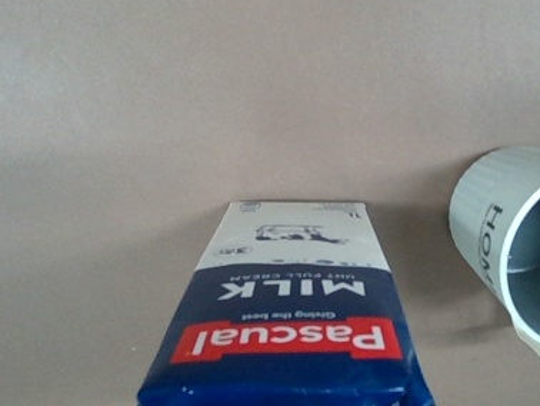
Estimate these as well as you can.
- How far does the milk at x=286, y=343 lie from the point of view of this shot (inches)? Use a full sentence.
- The z-distance from the camera to the milk at x=286, y=343 is 5.4 inches.
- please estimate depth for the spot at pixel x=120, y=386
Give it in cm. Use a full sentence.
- In camera coordinates, the spot at pixel x=120, y=386 has a depth of 34.1 centimetres.
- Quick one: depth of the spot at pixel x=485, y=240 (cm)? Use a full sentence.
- The spot at pixel x=485, y=240 sits 23.7 centimetres from the camera.
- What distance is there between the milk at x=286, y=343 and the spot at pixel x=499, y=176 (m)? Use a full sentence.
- The estimated distance from the spot at pixel x=499, y=176 to the milk at x=286, y=343 is 0.161 metres.
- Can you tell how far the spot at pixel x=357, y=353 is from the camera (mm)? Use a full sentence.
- The camera is separated from the spot at pixel x=357, y=353 by 133 millimetres.
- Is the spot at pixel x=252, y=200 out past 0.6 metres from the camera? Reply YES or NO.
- NO
